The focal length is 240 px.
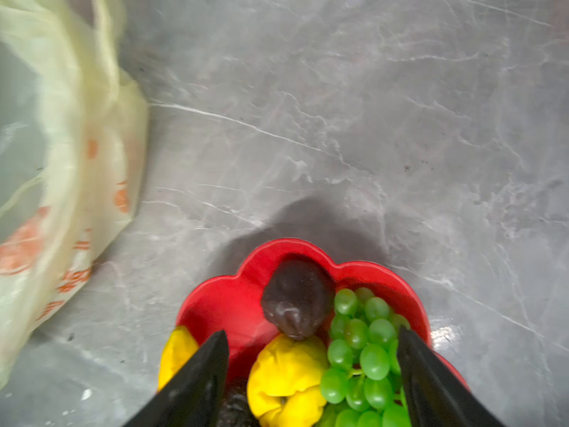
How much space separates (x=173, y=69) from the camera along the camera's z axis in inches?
12.38

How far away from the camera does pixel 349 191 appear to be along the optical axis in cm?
24.0

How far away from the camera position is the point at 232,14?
297mm

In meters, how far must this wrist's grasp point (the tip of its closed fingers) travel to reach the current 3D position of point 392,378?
0.099

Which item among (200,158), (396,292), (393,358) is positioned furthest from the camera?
(200,158)

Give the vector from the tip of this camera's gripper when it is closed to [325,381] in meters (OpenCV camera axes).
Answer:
(0.020, 0.060, 0.070)

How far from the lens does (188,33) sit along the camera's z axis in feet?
1.025

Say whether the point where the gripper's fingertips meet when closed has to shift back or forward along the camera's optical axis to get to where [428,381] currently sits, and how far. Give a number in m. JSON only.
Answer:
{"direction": "back", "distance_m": 0.023}

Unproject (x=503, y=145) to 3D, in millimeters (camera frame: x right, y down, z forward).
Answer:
(203, -59, 202)

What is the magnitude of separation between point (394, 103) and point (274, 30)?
16.2 centimetres

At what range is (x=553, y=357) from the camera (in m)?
0.180

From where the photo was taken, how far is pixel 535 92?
198mm

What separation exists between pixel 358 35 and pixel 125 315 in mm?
402

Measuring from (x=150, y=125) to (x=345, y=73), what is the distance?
24.6 cm

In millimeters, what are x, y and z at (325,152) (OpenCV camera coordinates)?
(45, -60, 250)

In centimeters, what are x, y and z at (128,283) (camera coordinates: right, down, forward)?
(-18.6, 7.8, 30.9)

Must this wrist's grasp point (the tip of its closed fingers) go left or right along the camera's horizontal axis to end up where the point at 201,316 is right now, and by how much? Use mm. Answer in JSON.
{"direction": "left", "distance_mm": 85}

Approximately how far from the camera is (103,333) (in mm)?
313

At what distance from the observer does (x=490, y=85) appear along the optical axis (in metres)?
0.209

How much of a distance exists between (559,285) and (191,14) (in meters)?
0.478

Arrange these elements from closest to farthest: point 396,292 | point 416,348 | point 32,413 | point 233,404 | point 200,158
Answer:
point 416,348 → point 396,292 → point 233,404 → point 200,158 → point 32,413

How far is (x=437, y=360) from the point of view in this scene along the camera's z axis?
2.99 inches

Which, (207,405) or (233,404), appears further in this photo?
(233,404)

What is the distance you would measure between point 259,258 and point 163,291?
0.150 metres

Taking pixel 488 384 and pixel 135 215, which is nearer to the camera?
pixel 488 384

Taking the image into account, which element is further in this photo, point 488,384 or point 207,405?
point 488,384

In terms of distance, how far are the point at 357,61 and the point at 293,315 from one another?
0.801ft
